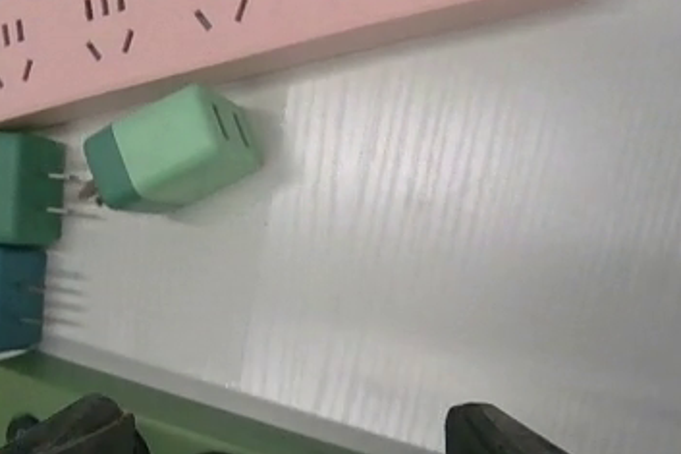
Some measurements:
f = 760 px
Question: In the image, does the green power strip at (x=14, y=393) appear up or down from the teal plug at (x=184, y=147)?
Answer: Down

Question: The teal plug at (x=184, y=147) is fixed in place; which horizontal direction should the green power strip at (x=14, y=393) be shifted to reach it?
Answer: Right

